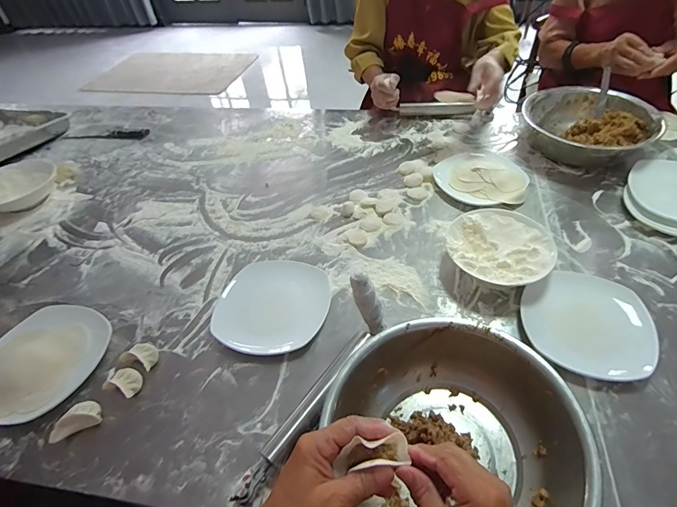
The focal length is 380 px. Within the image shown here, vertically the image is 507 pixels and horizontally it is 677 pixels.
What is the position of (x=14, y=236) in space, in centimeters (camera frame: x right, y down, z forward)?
(-65.5, -3.4, 83.0)

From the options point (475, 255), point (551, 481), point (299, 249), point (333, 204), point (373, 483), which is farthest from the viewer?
point (333, 204)

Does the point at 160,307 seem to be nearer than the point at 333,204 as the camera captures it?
Yes

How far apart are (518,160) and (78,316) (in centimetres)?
90.8

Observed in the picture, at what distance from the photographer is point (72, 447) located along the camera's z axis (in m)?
0.519

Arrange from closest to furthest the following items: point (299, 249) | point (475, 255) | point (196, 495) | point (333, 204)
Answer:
point (196, 495) < point (475, 255) < point (299, 249) < point (333, 204)

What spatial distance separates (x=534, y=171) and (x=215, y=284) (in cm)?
70.4

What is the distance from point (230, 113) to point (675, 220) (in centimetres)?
109.7

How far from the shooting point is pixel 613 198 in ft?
2.381

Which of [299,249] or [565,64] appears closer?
[299,249]

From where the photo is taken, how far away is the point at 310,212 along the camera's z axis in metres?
0.794

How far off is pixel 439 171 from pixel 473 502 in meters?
0.669

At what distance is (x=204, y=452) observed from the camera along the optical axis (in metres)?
0.494

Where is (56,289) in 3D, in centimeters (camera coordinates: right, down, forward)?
(-49.6, 6.3, 71.6)

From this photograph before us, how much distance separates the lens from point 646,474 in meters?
0.413

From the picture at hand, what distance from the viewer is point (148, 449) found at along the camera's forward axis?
50.6 centimetres

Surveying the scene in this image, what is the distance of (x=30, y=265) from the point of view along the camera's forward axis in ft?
2.512

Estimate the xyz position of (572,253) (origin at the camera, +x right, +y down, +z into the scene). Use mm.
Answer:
(418, 0, 645)

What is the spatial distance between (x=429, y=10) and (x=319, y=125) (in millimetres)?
421

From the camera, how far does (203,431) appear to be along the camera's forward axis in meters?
0.510

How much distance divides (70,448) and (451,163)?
2.637 feet

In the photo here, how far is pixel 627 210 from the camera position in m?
0.697

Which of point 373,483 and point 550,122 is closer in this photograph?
point 373,483
